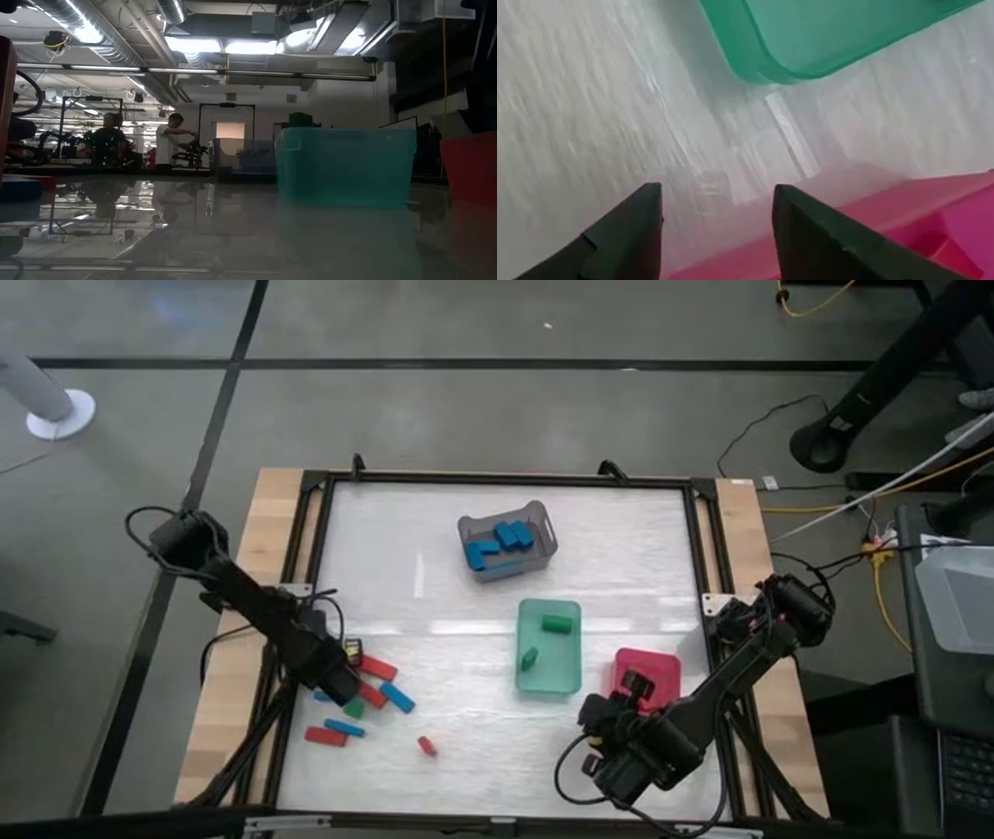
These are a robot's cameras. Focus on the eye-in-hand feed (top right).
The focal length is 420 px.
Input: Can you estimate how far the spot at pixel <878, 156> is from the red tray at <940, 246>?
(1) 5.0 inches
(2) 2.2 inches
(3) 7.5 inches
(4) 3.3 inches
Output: (2)
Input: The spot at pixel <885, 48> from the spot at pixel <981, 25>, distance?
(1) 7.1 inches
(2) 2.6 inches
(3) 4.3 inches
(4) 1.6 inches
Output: (2)
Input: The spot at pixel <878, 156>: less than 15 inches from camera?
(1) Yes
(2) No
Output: (1)
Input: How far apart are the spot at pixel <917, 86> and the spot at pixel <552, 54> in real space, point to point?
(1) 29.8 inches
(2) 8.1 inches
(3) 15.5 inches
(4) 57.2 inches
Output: (2)
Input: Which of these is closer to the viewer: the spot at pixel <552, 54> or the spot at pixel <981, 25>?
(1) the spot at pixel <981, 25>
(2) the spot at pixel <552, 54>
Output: (2)
